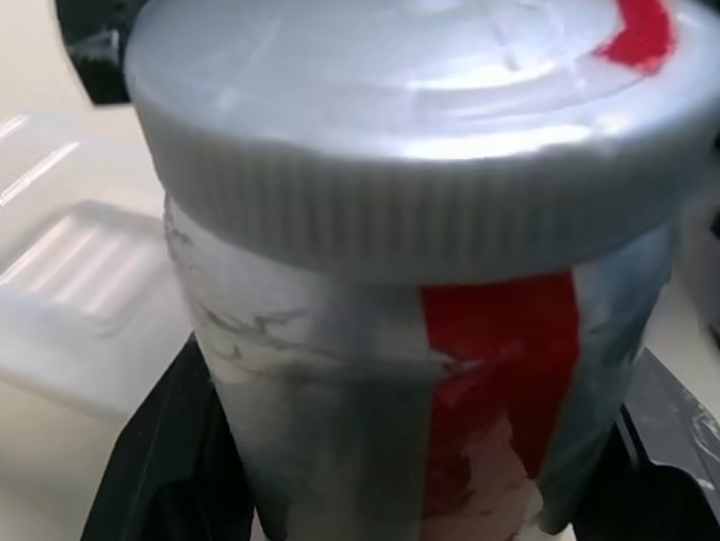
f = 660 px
how far away is pixel x=454, y=14 from the bottle at x=424, y=322
In cm, please. -> 3
What's the depth to pixel x=300, y=372, in cm? -> 7
What's the distance to the bottle at x=424, y=322 from the camera position, in cm? -> 6
Depth to pixel x=429, y=32, please. In cm, please. -> 6
How far from the camera would you say pixel x=302, y=32 is, in cm? -> 6
What's the range from the camera to pixel x=313, y=24, in cm? -> 6
